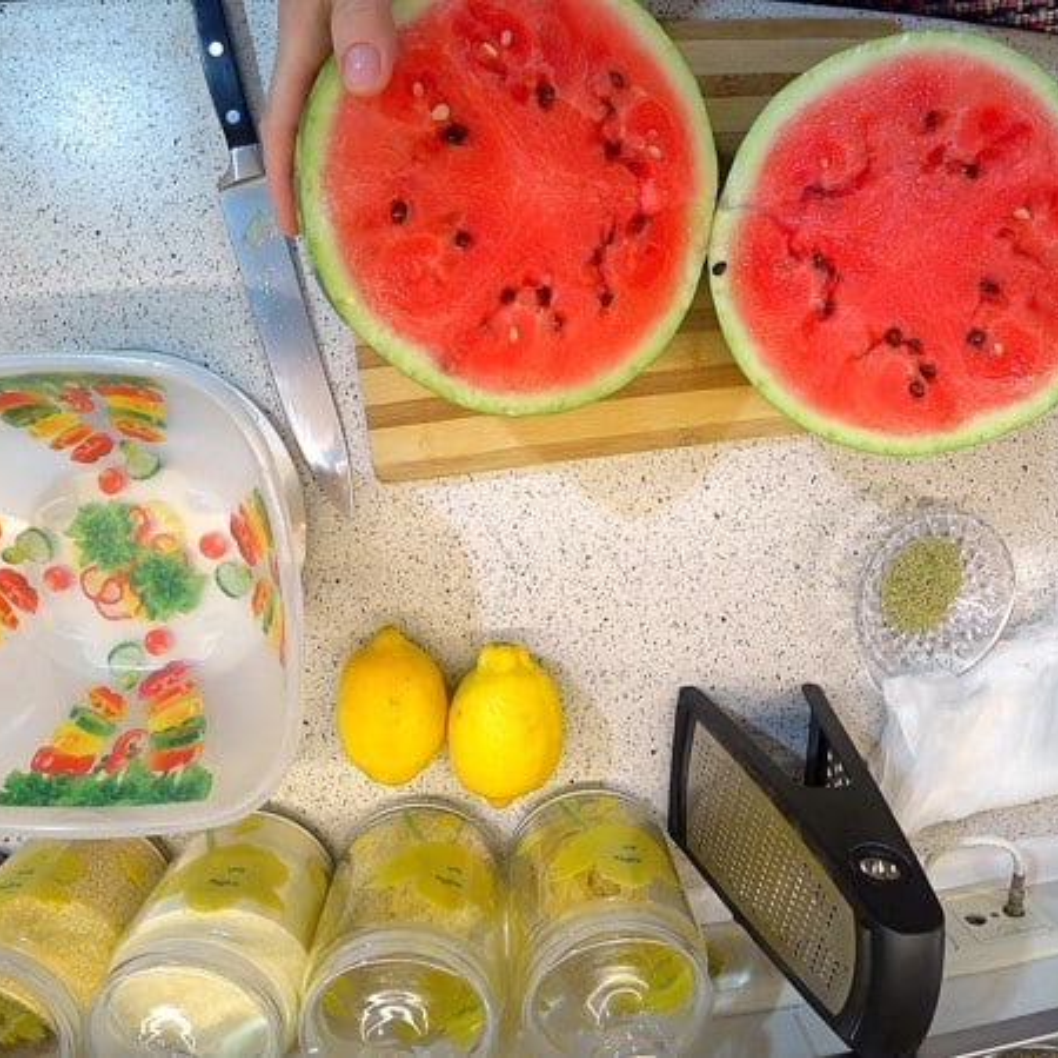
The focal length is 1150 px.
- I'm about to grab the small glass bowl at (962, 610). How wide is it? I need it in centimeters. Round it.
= 9
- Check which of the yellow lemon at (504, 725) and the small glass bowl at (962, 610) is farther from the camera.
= small glass bowl
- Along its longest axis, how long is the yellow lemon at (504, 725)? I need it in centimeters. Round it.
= 8
